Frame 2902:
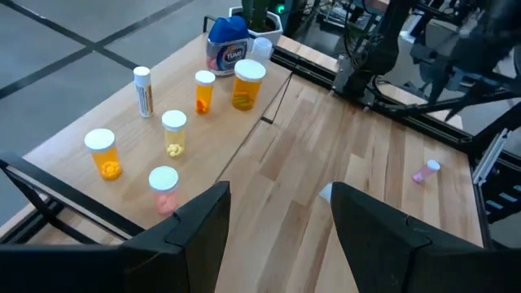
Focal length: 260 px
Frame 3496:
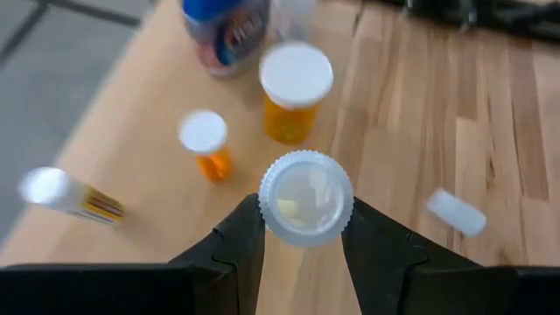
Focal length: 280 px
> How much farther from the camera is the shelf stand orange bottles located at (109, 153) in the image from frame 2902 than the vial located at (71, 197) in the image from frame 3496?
12.6 cm
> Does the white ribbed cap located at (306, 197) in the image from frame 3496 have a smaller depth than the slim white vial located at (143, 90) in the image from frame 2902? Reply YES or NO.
YES
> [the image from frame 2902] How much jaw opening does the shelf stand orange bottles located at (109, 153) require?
~2.4 cm
